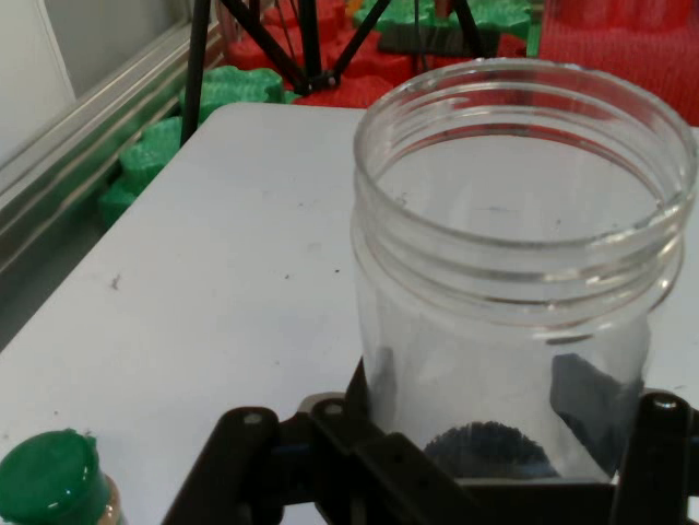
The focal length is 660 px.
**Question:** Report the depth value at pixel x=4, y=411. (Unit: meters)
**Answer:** Around 0.396 m.

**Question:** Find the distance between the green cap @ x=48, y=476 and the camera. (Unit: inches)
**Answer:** About 9.4 in.

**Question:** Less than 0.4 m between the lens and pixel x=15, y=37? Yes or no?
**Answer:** No

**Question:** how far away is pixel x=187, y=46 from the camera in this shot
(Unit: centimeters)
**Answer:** 92.0 cm.

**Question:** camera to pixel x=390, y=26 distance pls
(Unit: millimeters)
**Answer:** 997 mm or so.

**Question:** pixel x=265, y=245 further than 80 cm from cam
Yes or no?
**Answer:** No

